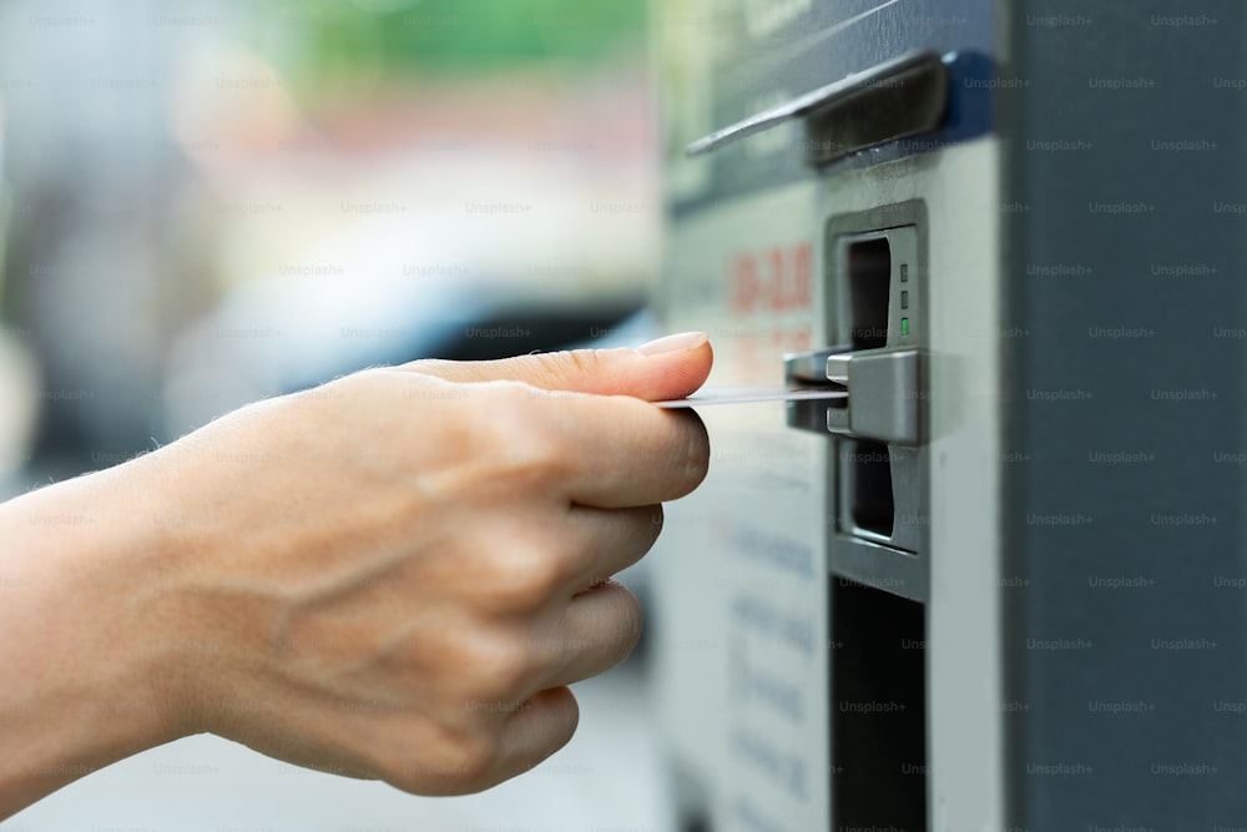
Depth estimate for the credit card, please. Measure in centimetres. 40.6 cm
